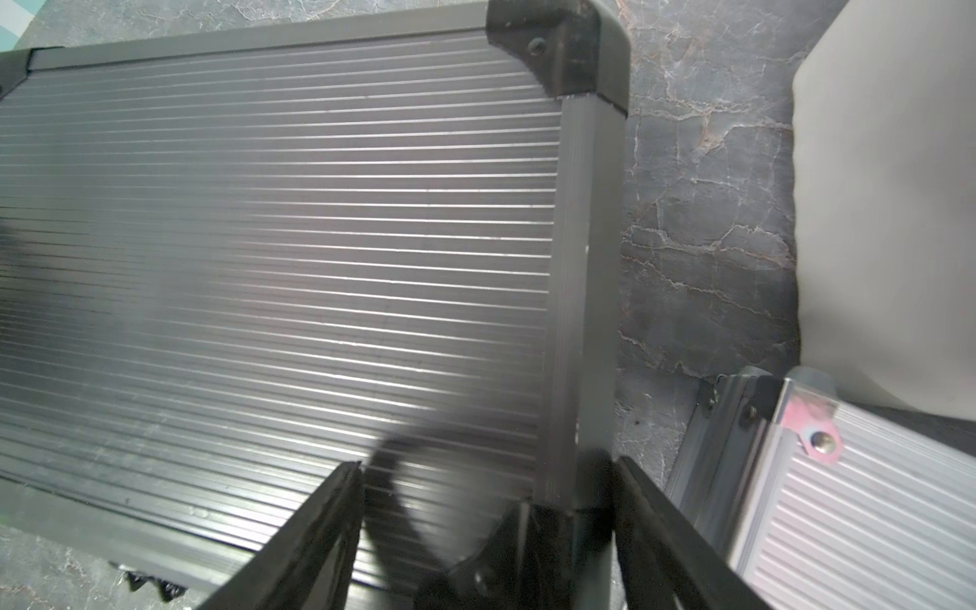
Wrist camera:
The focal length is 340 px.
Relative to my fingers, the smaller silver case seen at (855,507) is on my right.
